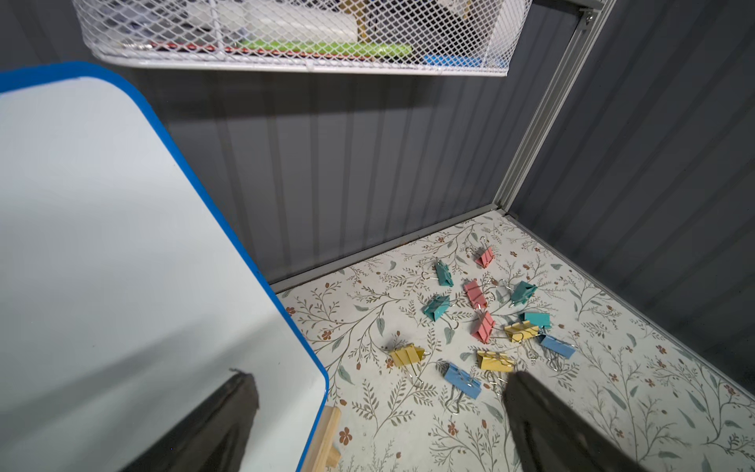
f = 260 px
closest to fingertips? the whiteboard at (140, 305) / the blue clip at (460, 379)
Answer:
Closest is the whiteboard.
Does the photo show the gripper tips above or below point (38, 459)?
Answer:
In the photo, the gripper tips are above point (38, 459).
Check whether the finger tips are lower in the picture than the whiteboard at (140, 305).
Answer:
Yes.
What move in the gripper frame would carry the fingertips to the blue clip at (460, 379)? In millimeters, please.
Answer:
It's 121 mm right, 260 mm down and 192 mm forward in the gripper's frame.
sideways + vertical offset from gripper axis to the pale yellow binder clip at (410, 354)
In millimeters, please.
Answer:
Go 47 mm right and 224 mm down.
